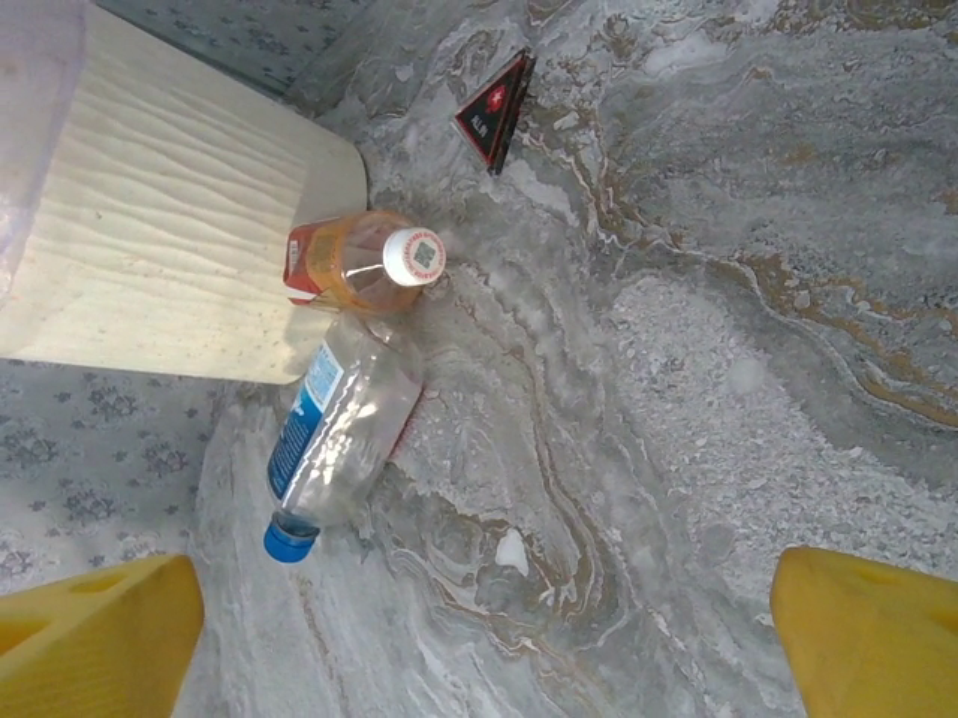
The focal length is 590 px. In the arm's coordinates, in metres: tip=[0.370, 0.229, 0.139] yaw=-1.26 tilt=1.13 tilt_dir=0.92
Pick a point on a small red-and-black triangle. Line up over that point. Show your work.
Small red-and-black triangle: at (499, 105)
Spot straight below the gripper: (815, 581)
Error right in the picture ≈ -0.099 m
Error up in the picture ≈ 0.245 m
Picture right, in the arm's axes = (cos(yaw), sin(yaw)) = (cos(-1.26), sin(-1.26)) = (0.306, -0.952)
Picture up, in the arm's axes = (-sin(yaw), cos(yaw)) = (0.952, 0.306)
Move = error right × picture right + error up × picture up = -0.099 × (0.306, -0.952) + 0.245 × (0.952, 0.306) = (0.203, 0.169) m
Goal = tip + move = (0.370, 0.229) + (0.203, 0.169) = (0.573, 0.398) m
Distance to move = √(0.203² + 0.169²) = 0.264 m
Lined up before moving (within 0.02 m)? 0.264 ≥ 0.02, so no
